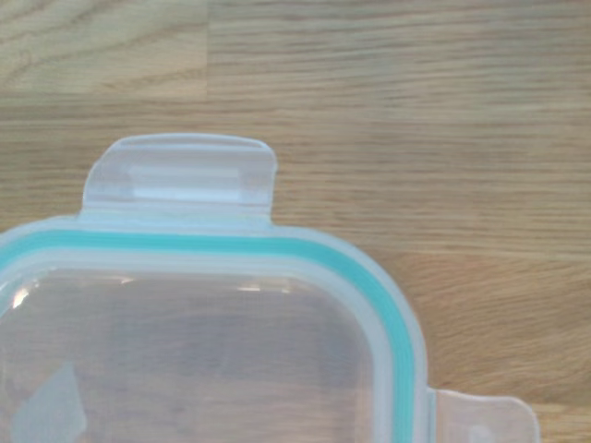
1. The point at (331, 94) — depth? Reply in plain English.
The point at (331, 94) sits about 194 mm away.
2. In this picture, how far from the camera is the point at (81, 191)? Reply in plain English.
Maybe 206 mm.
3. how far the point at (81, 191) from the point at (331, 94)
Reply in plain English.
98 mm or so.
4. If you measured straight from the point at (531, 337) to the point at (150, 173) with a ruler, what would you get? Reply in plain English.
About 147 mm, straight-line.
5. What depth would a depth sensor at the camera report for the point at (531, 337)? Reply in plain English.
It's roughly 194 mm from the lens.
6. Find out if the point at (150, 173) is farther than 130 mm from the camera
yes
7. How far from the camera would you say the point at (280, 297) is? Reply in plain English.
200 mm.
